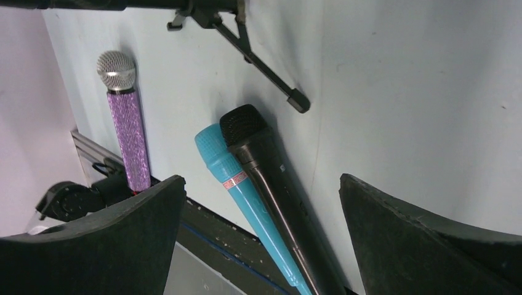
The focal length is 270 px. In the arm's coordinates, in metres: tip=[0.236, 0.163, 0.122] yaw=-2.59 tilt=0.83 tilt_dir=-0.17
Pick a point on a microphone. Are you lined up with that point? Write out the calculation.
Microphone: pixel (116, 67)
Where the gripper would land, going straight down: (342, 132)
Gap right in the image: about -0.322 m
Gap up in the image: about 0.040 m
Image right, in the arm's axes = (cos(yaw), sin(yaw)) = (cos(-2.59), sin(-2.59)) = (-0.852, -0.524)
Image up, in the arm's axes = (-sin(yaw), cos(yaw)) = (0.524, -0.852)
Move = gap right * image right + gap up * image up = -0.322 * (-0.852, -0.524) + 0.040 * (0.524, -0.852) = (0.295, 0.135) m
New position = tip + move = (0.236, 0.163) + (0.295, 0.135) = (0.531, 0.298) m
Distance to move = sqrt(0.295^2 + 0.135^2) = 0.324 m
Lined up (within 0.02 m)? 0.324 >= 0.02, so no
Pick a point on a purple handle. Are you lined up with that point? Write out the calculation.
Purple handle: pixel (124, 104)
Where the gripper would land, going straight down: (342, 132)
Gap right in the image: about -0.330 m
Gap up in the image: about -0.014 m (measured parallel to the ground, though from here the point appears above the landing spot)
Image right, in the arm's axes = (cos(yaw), sin(yaw)) = (cos(-2.59), sin(-2.59)) = (-0.852, -0.524)
Image up, in the arm's axes = (-sin(yaw), cos(yaw)) = (0.524, -0.852)
Move = gap right * image right + gap up * image up = -0.330 * (-0.852, -0.524) + (-0.014) * (0.524, -0.852) = (0.274, 0.185) m
New position = tip + move = (0.236, 0.163) + (0.274, 0.185) = (0.510, 0.348) m
Distance to move = sqrt(0.274^2 + 0.185^2) = 0.331 m
Lined up (within 0.02 m)? 0.331 >= 0.02, so no
